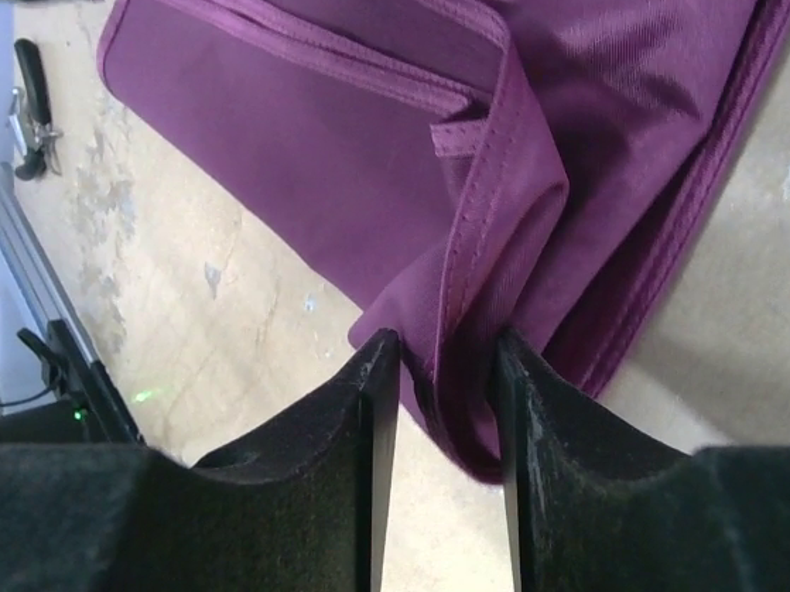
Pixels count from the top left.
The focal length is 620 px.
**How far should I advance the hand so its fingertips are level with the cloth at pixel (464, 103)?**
about 0.069 m

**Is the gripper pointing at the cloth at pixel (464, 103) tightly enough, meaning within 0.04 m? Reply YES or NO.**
YES

